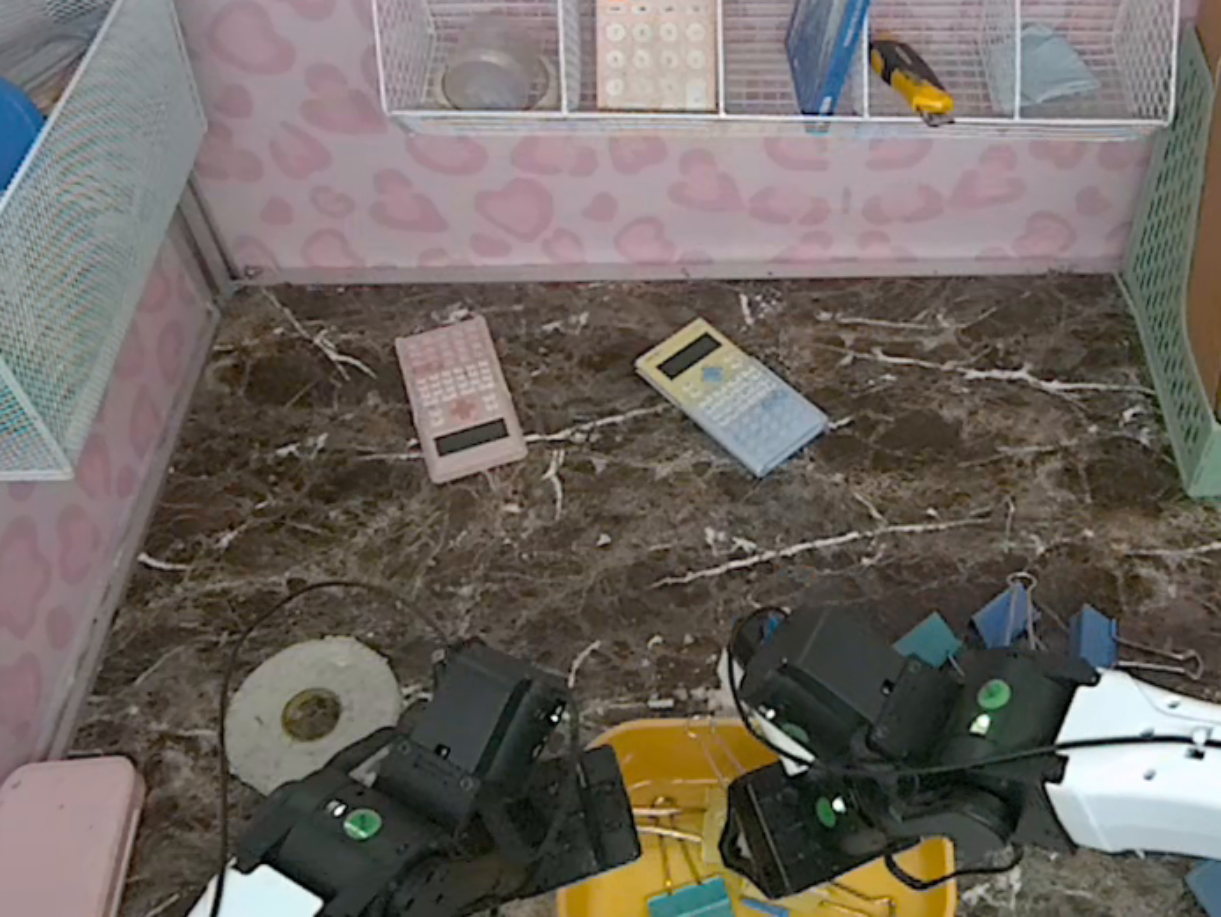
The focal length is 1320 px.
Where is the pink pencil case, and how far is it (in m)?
(43, 891), 0.859 m
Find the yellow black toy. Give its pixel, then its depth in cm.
(915, 81), 94.7 cm
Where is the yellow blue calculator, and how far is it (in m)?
(699, 365), 1.147 m
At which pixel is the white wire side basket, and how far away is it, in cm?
(4, 368), 74.4 cm
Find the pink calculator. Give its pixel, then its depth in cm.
(456, 391), 113.1 cm
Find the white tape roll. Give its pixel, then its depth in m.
(296, 706), 0.954 m
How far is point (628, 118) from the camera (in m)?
0.955
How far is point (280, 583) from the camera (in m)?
1.027
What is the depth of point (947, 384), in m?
1.149
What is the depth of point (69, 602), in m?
1.041
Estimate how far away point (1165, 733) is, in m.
0.541
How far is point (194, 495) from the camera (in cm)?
108.6
